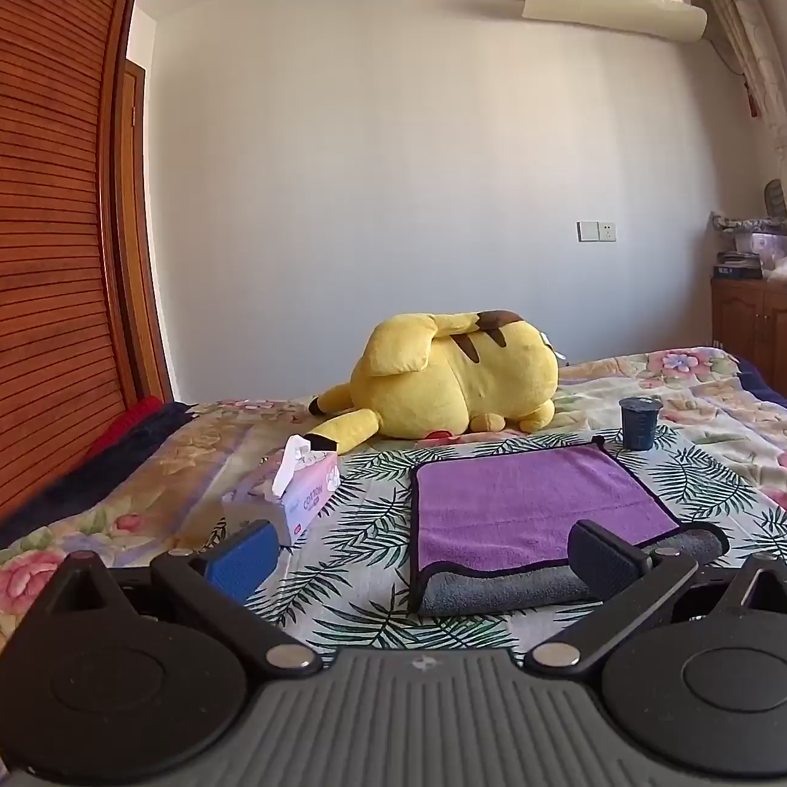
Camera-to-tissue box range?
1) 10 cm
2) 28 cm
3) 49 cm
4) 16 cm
3
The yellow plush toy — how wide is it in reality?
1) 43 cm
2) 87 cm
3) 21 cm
3
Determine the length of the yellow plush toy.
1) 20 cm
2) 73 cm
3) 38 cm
3
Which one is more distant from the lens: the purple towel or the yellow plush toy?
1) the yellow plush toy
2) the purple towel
1
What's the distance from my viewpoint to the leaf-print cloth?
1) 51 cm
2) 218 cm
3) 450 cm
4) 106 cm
1
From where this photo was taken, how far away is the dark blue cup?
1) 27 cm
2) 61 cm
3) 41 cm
2
